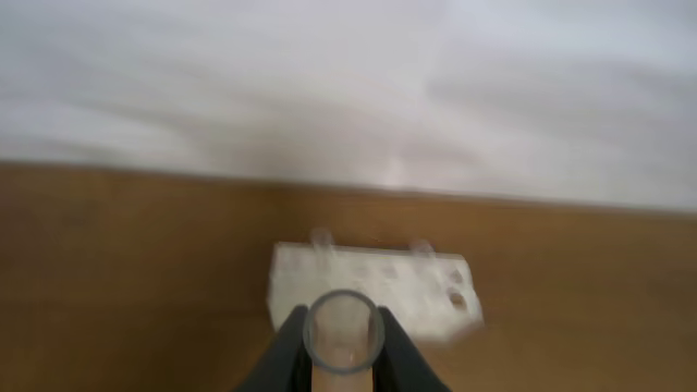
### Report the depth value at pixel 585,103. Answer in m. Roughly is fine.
0.36 meters

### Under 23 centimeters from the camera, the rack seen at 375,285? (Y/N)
N

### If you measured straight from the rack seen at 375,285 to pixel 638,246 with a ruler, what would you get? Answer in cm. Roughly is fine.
41 centimeters

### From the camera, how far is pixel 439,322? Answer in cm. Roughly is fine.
31 centimeters

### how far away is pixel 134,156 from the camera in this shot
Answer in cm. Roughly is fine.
44 centimeters

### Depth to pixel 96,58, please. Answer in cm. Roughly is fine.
32 centimeters

